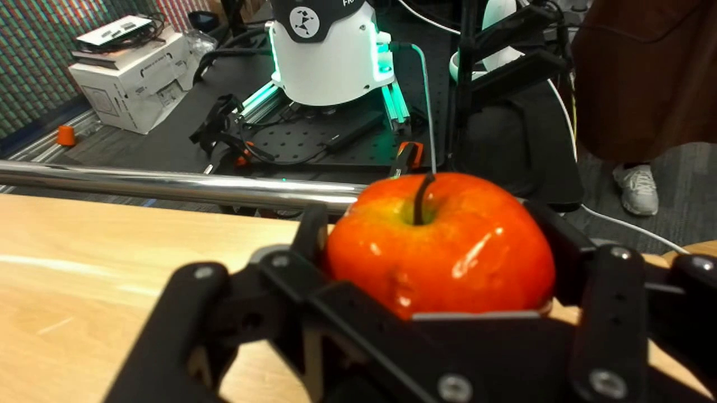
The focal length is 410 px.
Query: Farther one, the surface at column 666, row 58 or the apple at column 442, row 246?
Result: surface at column 666, row 58
Query: Which one is farther, camera-wise: the surface at column 242, row 221 or the surface at column 548, row 60?
Result: surface at column 548, row 60
Query: camera to the surface at column 241, row 157 distance pls
Measure in cm.
Result: 56.5
Query: How far is the surface at column 487, row 200 from where the picture was taken, in cm?
Result: 13.7
Query: Depth-wise, the surface at column 384, row 324 or the surface at column 280, row 136: which comes first?
Result: surface at column 384, row 324
